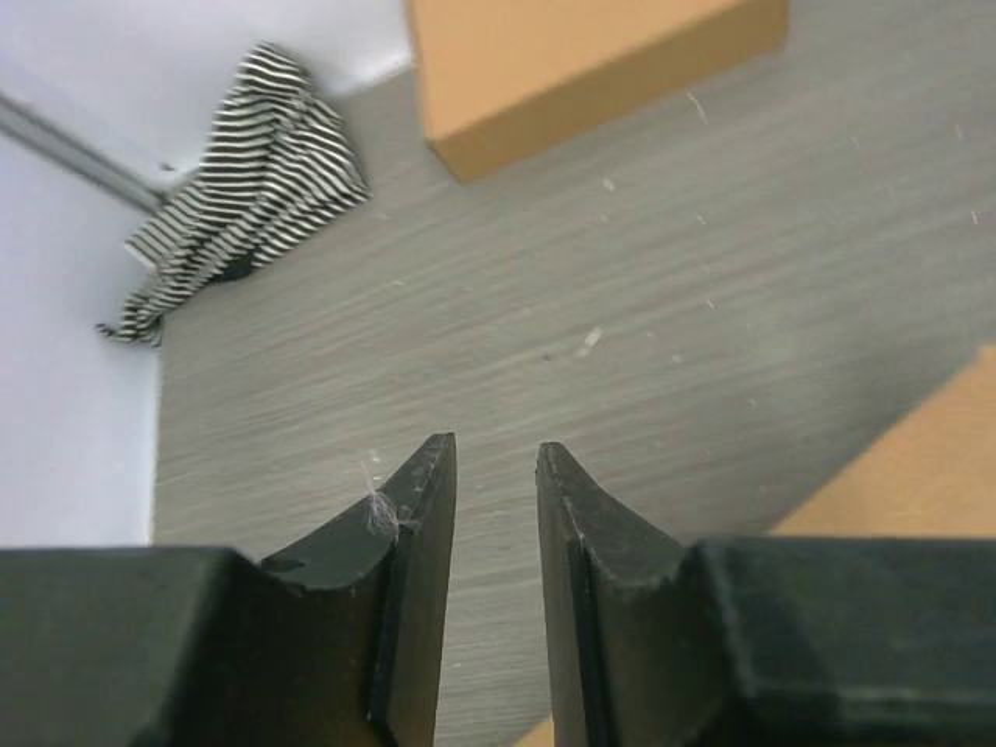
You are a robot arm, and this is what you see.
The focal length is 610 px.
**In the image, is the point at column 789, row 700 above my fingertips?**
No

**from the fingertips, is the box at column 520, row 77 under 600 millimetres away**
Yes

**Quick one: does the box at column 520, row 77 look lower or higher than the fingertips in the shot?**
Higher

